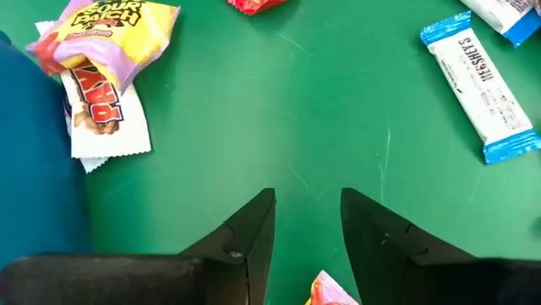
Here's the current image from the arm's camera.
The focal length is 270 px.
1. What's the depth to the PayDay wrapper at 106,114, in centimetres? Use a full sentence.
In this image, the depth of the PayDay wrapper at 106,114 is roughly 15.9cm.
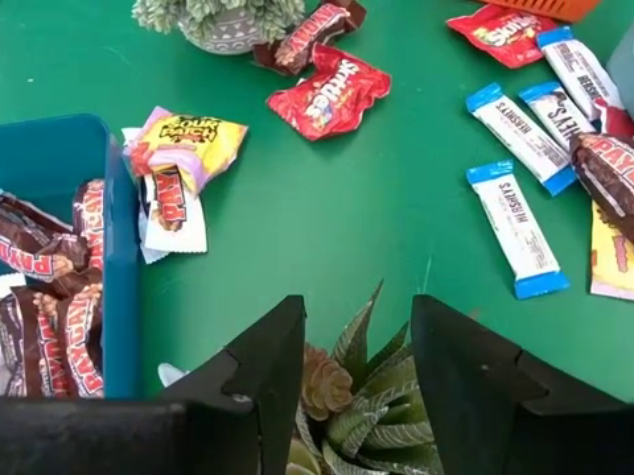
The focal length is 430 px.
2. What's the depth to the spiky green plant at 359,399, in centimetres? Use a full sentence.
In this image, the depth of the spiky green plant at 359,399 is roughly 16.2cm.
